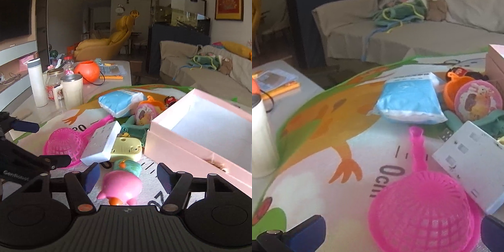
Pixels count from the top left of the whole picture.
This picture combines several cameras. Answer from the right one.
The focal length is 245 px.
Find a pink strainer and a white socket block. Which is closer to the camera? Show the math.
Pink strainer: pixel (423, 219), depth ≈ 15.2 cm
White socket block: pixel (483, 164), depth ≈ 18.9 cm
Depths: 15.2 < 18.9
Closer: pink strainer
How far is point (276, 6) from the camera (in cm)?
296.0
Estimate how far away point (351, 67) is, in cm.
154.5
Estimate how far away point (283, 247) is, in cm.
7.8
